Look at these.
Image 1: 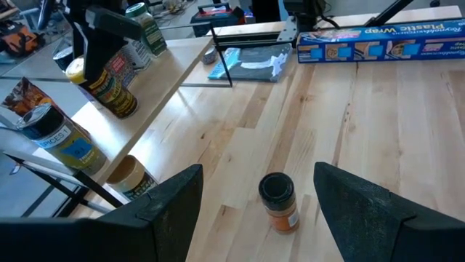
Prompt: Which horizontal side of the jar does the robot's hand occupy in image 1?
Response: right

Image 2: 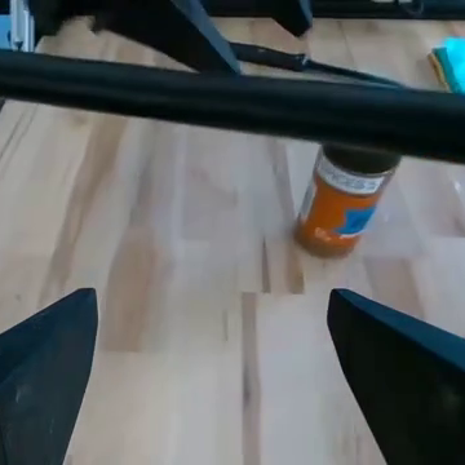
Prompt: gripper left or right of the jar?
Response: left

